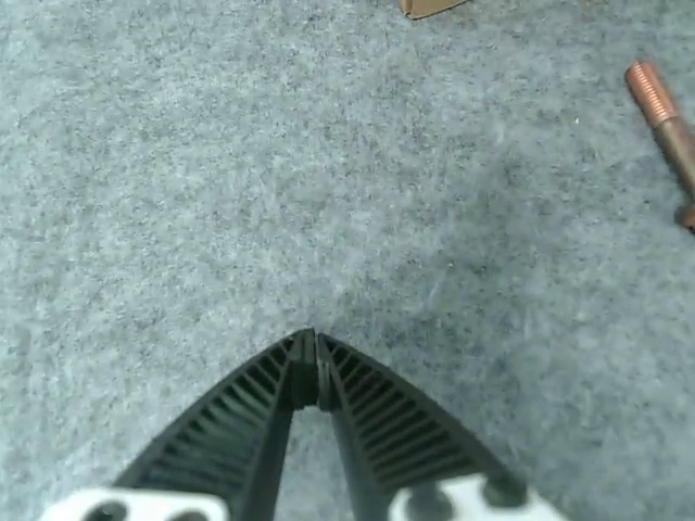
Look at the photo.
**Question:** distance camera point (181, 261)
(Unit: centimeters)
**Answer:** 18.0

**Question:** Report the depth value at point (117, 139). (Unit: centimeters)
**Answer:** 20.0

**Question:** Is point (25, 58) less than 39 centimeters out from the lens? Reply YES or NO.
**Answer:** YES.

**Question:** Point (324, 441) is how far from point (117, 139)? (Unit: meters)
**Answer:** 0.144

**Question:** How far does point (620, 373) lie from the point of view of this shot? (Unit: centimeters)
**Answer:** 15.8

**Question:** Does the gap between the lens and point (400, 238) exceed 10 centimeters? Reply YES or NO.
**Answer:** YES.

